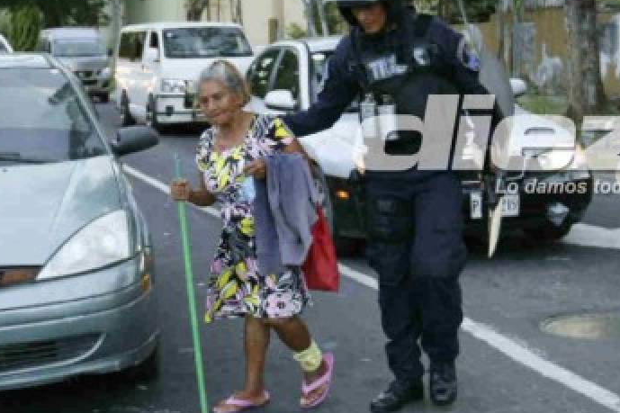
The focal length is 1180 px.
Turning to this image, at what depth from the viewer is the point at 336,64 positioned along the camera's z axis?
4974mm

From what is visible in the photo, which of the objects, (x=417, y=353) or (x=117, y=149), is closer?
(x=417, y=353)

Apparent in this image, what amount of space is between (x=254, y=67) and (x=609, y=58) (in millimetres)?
11795

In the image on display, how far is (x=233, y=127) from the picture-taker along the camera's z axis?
473cm

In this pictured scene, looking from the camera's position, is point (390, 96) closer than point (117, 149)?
Yes

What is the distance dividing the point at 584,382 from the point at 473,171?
3.41 feet

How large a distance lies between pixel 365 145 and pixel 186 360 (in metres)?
1.59

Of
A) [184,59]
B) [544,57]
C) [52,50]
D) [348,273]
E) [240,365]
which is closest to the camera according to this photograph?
[240,365]

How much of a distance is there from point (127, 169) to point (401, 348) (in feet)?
31.2

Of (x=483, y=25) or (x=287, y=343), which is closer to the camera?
(x=287, y=343)

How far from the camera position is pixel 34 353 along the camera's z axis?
4592 millimetres

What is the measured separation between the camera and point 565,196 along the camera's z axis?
783 centimetres

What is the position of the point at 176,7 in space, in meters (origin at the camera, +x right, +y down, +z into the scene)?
(-5.21, -7.79, 45.72)

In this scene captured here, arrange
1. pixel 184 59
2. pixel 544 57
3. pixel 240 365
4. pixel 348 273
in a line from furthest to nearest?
pixel 544 57
pixel 184 59
pixel 348 273
pixel 240 365

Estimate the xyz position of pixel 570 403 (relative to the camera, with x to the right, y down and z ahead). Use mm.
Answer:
(1070, 807, 4969)

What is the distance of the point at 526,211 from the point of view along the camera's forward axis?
7.76 m

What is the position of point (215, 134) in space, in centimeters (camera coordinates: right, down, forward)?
(-39, -30, 484)

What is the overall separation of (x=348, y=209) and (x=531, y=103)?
1204 centimetres

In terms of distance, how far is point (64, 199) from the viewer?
5008 mm

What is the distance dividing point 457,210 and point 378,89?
1.93ft

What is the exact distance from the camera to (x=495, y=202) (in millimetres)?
5070

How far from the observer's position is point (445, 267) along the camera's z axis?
4.74 metres

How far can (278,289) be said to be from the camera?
477cm
